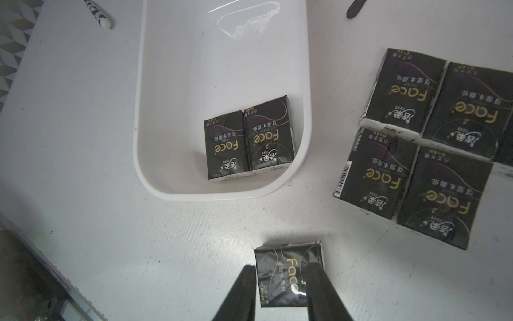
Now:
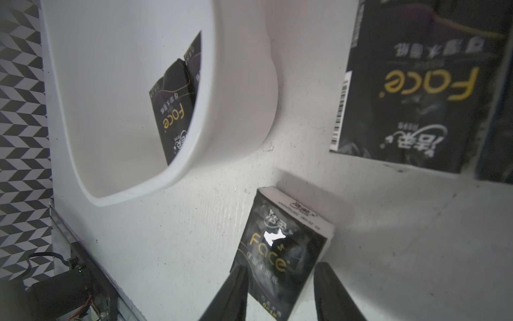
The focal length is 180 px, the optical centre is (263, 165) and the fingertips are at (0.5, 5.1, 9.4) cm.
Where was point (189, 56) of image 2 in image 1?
[250, 112]
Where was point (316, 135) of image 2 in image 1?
[321, 183]
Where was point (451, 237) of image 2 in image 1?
[384, 252]
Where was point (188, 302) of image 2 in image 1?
[179, 299]
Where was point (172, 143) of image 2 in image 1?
[220, 164]
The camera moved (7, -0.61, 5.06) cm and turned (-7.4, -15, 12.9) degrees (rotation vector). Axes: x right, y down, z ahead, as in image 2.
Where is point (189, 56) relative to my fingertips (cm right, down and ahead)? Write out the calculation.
In image 1: (250, 112)
Lens distortion: small
With the camera's turn undone = (250, 112) rotated by (7.4, 15, -12.9) degrees = (283, 84)
Parallax in x = 283 - 189 = 94 px
Pixels from centre = 283 - 263 = 20 px
Depth = (focal length * move right - pixels from centre * move ahead) / parallax = (180 * 7 - 20 * 5.06) / 94 = (1260 - 101.2) / 94 = 1158.8 / 94 = 12.3 cm
Right of the camera ~ -5.1 cm
Down from the camera ~ -7.0 cm
From the fingertips = (right, down, depth) - fingertips = (-5.1, -7.0, 12.3) - (0.5, 5.1, 9.4) = (-5.6, -12.1, 2.9) cm
Between the fingers? no
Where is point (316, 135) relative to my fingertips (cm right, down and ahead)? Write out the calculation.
In image 1: (321, 183)
Lens distortion: small
With the camera's turn undone = (321, 183) rotated by (7.4, 15, -12.9) degrees = (379, 140)
Parallax in x = 379 - 316 = 63 px
Pixels from centre = 379 - 263 = 116 px
Depth = (focal length * move right - pixels from centre * move ahead) / parallax = (180 * 7 - 116 * 5.06) / 63 = (1260 - 586.96) / 63 = 673.04 / 63 = 10.7 cm
Right of the camera = (x - centre x) * depth / focal length = (316 - 263) * 10.7 / 180 = 3.2 cm
Down from the camera = (y - centre y) * depth / focal length = (135 - 165) * 10.7 / 180 = -1.8 cm
From the fingertips = (right, down, depth) - fingertips = (3.2, -1.8, 10.7) - (0.5, 5.1, 9.4) = (2.7, -6.9, 1.3) cm
Between the fingers? no
